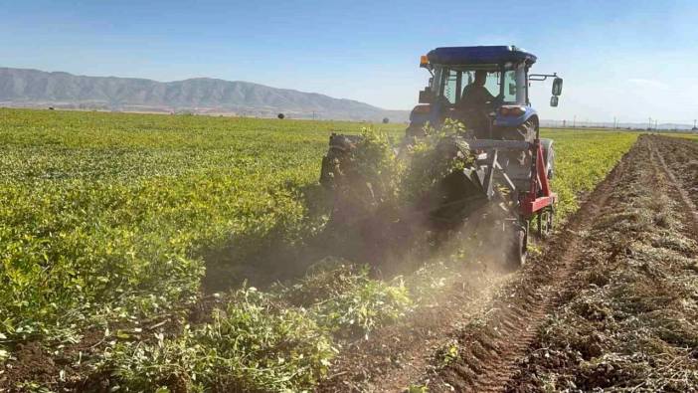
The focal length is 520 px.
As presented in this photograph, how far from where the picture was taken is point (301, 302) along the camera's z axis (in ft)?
17.5

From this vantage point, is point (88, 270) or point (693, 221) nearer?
point (88, 270)

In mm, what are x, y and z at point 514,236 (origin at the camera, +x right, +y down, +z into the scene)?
(2425, 583, 7594)

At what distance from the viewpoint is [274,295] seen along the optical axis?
17.7 ft

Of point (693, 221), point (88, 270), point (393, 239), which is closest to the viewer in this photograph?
point (88, 270)

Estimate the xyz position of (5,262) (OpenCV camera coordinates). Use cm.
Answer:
(-317, 60, 478)

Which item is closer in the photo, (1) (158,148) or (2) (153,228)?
(2) (153,228)

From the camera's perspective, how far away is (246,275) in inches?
247

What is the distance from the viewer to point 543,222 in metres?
10.1

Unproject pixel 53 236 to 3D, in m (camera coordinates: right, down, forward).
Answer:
(-3.62, 0.49, 6.34)

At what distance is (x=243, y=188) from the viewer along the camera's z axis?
12.0 m

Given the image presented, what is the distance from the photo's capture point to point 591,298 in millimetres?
5996

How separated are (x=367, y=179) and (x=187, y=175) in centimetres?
875

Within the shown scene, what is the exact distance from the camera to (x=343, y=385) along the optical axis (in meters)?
3.88

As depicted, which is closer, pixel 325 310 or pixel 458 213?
pixel 325 310

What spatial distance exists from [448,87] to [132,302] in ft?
22.7

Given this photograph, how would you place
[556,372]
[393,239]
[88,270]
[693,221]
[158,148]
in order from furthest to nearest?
[158,148] > [693,221] > [393,239] > [88,270] > [556,372]

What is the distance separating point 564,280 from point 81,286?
19.5 feet

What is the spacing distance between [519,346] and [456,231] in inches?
88.7

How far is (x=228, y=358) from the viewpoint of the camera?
151 inches

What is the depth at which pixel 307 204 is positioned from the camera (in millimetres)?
10562

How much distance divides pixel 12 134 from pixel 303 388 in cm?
2842

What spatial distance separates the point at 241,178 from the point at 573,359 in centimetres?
1063
